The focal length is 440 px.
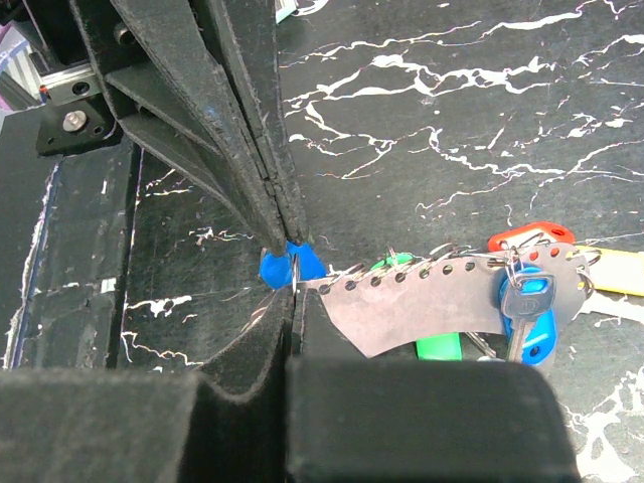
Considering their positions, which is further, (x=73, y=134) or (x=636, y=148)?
(x=73, y=134)

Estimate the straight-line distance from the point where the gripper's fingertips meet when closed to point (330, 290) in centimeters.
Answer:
1.5

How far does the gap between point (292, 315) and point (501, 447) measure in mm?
87

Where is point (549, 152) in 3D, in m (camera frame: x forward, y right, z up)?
(0.252, 0.132, 0.052)

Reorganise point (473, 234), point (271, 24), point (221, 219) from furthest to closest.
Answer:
1. point (221, 219)
2. point (473, 234)
3. point (271, 24)

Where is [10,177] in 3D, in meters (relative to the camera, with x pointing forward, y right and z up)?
(0.333, -0.241, 0.049)

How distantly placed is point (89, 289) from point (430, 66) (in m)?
0.27

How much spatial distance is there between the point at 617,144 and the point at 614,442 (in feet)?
0.52

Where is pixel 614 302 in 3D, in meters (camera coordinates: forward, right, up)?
(0.212, 0.143, -0.030)

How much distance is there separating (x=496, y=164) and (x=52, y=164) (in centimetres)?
31.7

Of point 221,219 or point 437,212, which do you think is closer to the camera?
point 437,212

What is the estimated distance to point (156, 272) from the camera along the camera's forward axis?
0.27m

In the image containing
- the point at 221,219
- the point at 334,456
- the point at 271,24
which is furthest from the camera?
the point at 221,219

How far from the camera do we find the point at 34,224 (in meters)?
0.31

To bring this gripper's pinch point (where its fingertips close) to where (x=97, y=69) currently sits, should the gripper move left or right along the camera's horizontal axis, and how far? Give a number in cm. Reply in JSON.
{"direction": "left", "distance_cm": 6.3}

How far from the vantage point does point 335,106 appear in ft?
0.98

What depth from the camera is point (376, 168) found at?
27.1 cm

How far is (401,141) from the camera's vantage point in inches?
10.84

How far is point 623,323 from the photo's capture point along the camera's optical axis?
0.680 feet

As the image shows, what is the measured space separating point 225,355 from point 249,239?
184mm

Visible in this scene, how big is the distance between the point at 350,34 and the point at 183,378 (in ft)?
1.10

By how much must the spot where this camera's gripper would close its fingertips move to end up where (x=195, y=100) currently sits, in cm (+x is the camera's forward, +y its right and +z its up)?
(-3.3, -2.5, 5.7)

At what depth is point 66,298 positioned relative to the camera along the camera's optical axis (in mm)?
279

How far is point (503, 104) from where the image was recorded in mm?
272

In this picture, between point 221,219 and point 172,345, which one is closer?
point 172,345

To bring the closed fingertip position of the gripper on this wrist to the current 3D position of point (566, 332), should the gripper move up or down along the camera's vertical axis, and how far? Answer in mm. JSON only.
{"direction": "down", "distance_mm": 25}

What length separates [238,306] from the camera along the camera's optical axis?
0.25m
